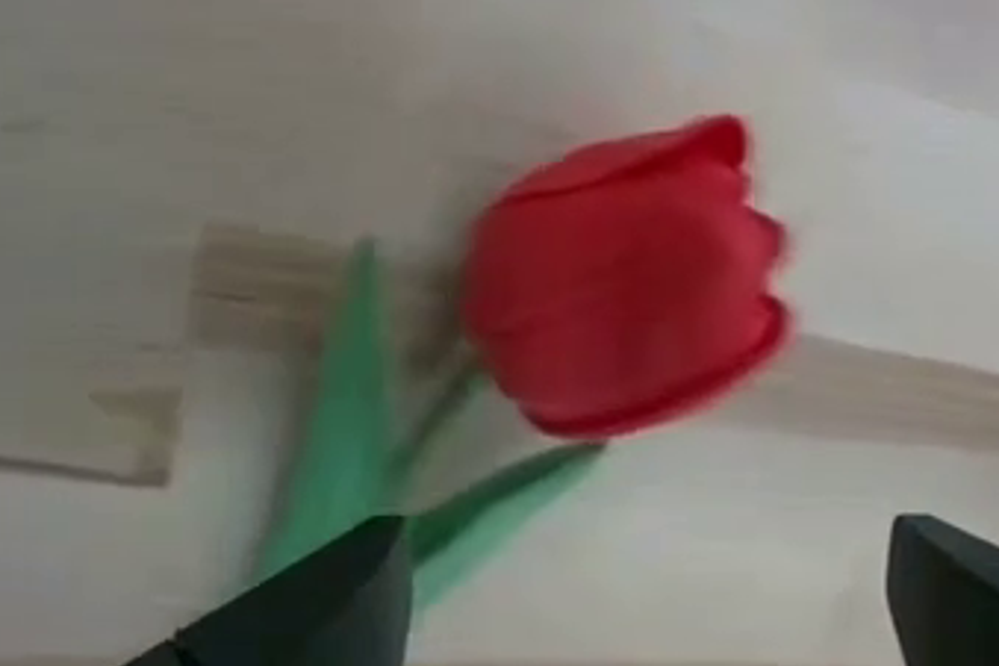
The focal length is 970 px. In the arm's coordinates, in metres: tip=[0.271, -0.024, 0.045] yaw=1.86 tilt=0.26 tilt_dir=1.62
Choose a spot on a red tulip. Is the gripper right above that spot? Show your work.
Red tulip: pixel (629, 278)
Where the gripper would land: (605, 450)
Error right in the image ≈ 0.003 m
Error up in the image ≈ 0.025 m
Image right, in the arm's axes = (cos(yaw), sin(yaw)) = (cos(1.86), sin(1.86)) = (-0.285, 0.958)
Image up, in the arm's axes = (-sin(yaw), cos(yaw)) = (-0.958, -0.285)
Move = error right · image right + error up · image up = 0.003 · (-0.285, 0.958) + 0.025 · (-0.958, -0.285) = (-0.025, -0.004) m
Goal = tip + move = (0.271, -0.024) + (-0.025, -0.004) = (0.246, -0.028) m
Length of the move = √((-0.025)² + (-0.004)²) = 0.025 m
Lined up (within 0.02 m)? 0.025 ≥ 0.02, so no
